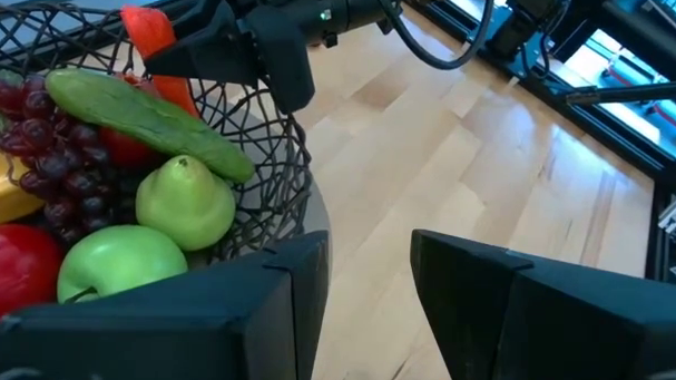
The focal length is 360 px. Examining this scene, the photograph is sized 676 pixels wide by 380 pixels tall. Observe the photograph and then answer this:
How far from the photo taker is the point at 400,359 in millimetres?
335

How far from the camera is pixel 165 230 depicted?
26.3cm

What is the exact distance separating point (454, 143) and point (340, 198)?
22.8 cm

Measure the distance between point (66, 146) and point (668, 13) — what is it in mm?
1308

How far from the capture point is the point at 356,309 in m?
0.348

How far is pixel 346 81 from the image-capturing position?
533mm

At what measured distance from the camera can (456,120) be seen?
1.868ft

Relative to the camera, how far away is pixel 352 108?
1.653 feet

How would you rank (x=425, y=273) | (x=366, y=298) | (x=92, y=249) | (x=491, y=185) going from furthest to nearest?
(x=491, y=185)
(x=366, y=298)
(x=92, y=249)
(x=425, y=273)

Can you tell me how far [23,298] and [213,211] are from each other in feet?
0.407

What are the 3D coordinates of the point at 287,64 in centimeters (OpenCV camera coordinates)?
(-3.2, -8.0, 22.8)

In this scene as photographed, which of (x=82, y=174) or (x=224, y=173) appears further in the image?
(x=224, y=173)

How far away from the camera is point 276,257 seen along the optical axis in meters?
0.072

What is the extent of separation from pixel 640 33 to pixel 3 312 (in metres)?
1.310

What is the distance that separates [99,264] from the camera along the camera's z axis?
0.220 m

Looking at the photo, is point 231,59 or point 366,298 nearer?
point 231,59

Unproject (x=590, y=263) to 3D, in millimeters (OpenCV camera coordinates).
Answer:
(346, 101, 493)

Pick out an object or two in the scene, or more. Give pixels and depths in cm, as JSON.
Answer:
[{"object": "basket wall", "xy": [293, 176], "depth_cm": 29.4}, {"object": "cucumber", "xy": [143, 111], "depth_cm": 24.8}]
